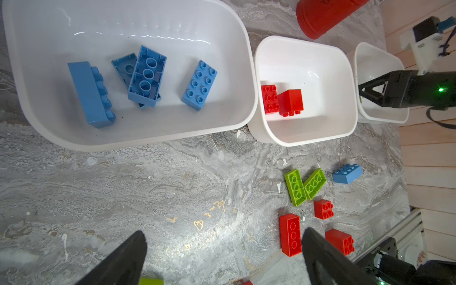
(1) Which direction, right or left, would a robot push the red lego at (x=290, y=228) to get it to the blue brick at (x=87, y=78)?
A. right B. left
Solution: B. left
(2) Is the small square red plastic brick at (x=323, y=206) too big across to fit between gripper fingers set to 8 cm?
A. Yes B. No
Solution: B. No
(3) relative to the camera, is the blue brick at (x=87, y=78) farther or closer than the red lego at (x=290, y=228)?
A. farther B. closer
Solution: B. closer
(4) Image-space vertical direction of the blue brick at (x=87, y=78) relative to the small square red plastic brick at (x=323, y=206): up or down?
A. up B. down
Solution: A. up
